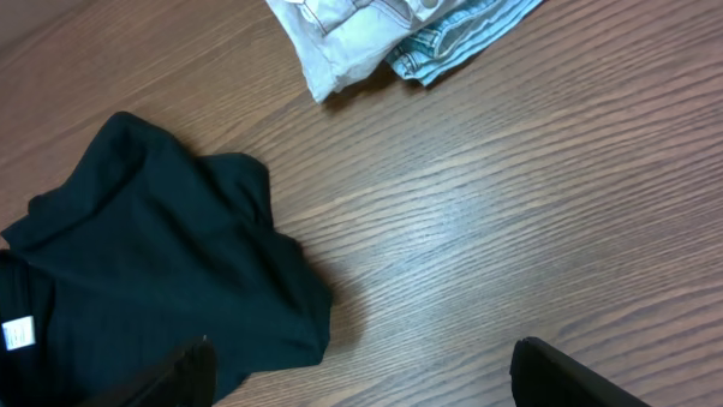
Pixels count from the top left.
Input: To aim straight at the fabric at (464, 31), how far up or down in the tool frame should the gripper travel in centimetres? Use a full sentence.
Output: To line the gripper up with the fabric at (464, 31) in its own frame, it must move 7.6 cm up.
Input: Would a 53 cm advance of the TCP along its approach vector fall short of the black garment at (148, 264)?
Output: nope
Input: How far across, left or right, is the fabric at (464, 31) from the jaws in centimetres? Use a full sentence.
Output: With respect to the gripper tips, the lateral displacement of the fabric at (464, 31) is 8.5 cm to the right.
Input: Side of the black garment at (148, 264) with respect to the end effector: left or right? Use a full sentence.
Output: Relative to the gripper, the black garment at (148, 264) is on the left.
Input: L/R offset to the white tag at (18, 328) from the tips in centimetres? Use a full sentence.
Output: To line the gripper up with the white tag at (18, 328), it needs to move 33.1 cm to the left.
